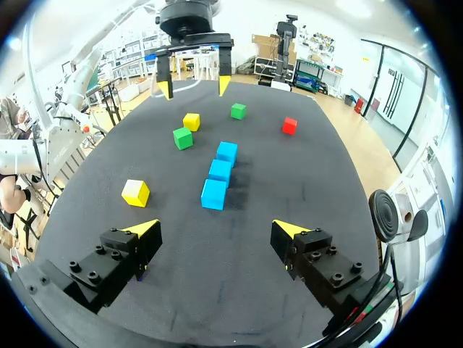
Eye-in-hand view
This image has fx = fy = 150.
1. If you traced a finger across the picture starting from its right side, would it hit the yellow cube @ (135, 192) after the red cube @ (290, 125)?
yes
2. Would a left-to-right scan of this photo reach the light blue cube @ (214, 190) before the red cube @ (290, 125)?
yes
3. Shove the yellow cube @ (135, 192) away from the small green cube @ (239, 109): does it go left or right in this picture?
left
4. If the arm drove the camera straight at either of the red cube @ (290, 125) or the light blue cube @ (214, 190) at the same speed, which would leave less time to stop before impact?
the light blue cube
